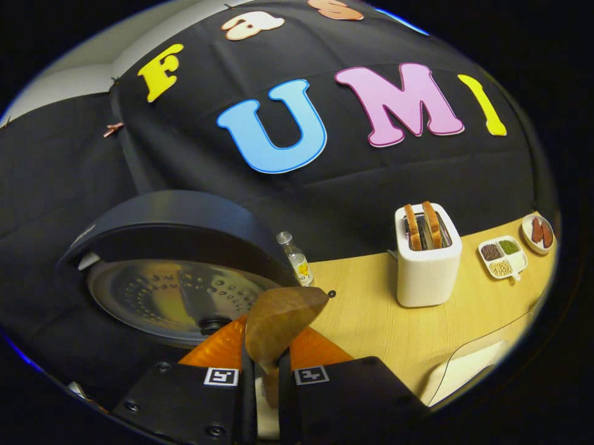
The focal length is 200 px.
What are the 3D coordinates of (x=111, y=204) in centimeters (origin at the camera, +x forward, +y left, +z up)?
(66.6, 91.9, 11.3)

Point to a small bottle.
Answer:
[296,259]

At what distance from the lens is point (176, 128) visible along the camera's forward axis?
1.856 ft

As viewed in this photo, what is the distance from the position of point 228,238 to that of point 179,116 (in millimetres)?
756

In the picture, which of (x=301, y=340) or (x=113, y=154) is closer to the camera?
(x=301, y=340)

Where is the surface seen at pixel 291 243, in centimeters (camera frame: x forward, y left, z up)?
(51.2, 1.3, -6.3)

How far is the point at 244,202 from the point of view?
700 millimetres

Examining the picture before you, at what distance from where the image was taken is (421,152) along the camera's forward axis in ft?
1.592

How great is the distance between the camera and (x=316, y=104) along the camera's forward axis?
497 millimetres

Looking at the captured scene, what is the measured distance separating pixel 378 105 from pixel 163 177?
834mm

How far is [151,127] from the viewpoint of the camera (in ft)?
1.790

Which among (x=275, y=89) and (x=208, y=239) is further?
(x=275, y=89)

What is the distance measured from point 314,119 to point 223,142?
1.056 feet

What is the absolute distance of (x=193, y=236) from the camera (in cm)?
8.0

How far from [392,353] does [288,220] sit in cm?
57.2

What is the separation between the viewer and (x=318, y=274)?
0.596 meters

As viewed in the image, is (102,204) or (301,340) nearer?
(301,340)

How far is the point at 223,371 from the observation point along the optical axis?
0.056 m

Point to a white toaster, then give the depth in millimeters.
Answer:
[427,269], 293 millimeters
